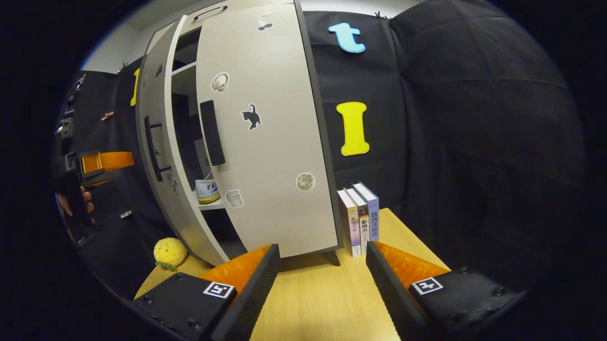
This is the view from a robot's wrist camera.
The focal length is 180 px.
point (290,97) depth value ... 34 cm
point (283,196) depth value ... 39 cm
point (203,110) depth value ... 29 cm
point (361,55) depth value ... 71 cm
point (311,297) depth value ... 39 cm
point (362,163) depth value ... 87 cm
